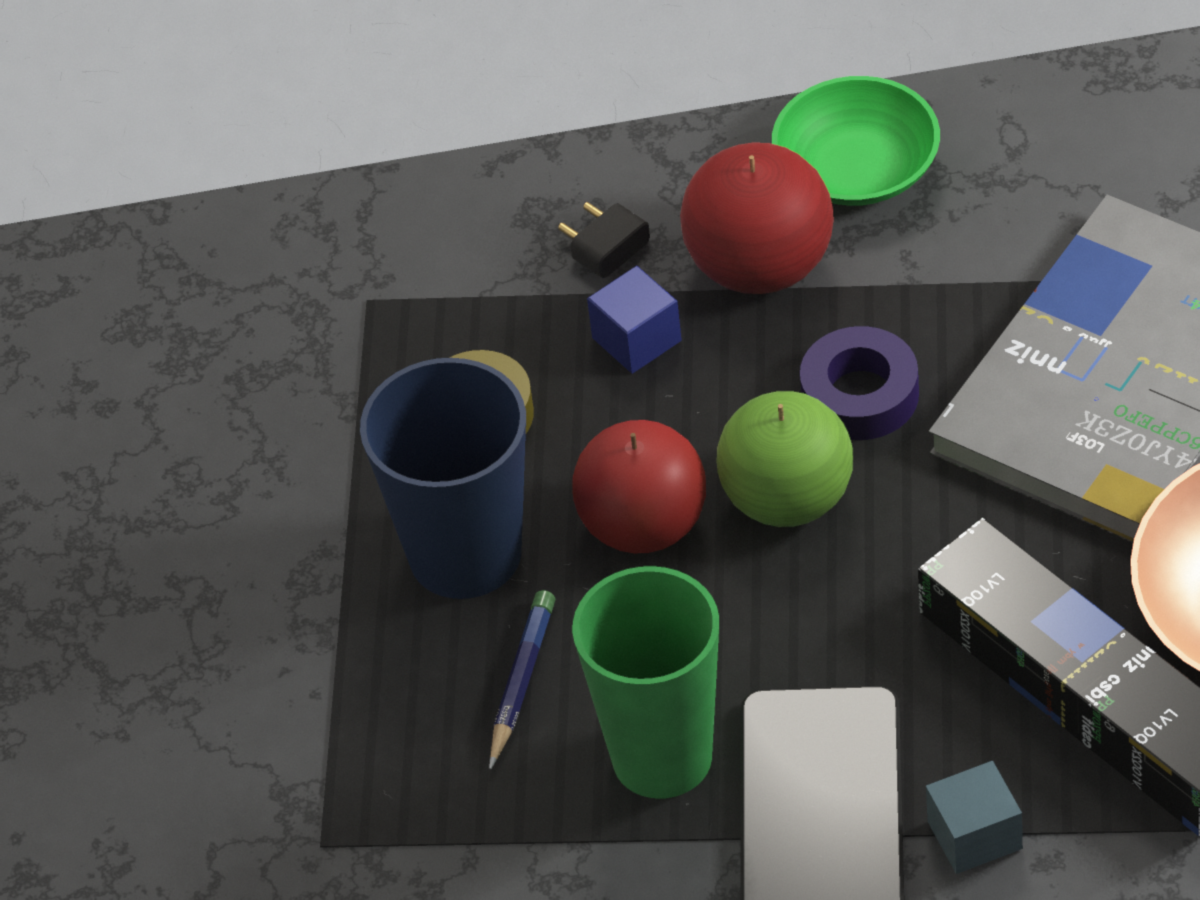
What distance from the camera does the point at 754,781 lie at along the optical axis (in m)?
2.30

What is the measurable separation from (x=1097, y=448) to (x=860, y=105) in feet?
0.90

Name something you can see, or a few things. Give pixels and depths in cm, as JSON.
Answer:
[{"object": "charger", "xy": [607, 239], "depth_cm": 252.0}, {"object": "bowl", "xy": [861, 136], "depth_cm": 256.9}]

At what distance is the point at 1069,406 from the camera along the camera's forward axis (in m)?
2.42

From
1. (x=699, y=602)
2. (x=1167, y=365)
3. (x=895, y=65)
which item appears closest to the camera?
(x=699, y=602)

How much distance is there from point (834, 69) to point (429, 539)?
1577mm

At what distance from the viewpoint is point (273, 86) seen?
3907mm

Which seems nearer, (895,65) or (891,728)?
(891,728)

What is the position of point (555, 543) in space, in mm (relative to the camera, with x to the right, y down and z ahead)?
(-22, 47, 2415)

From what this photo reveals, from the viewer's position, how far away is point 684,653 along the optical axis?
2.30m

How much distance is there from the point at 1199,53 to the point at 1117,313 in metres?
0.21

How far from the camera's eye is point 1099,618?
231.1 centimetres

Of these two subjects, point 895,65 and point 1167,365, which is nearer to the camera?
point 1167,365

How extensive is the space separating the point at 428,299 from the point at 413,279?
1.8cm

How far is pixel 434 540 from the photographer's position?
7.718ft

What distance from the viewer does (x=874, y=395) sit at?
243.4 centimetres

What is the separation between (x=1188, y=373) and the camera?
2.43 metres

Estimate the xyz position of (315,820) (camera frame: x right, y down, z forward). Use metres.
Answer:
(-0.137, 0.179, 2.321)
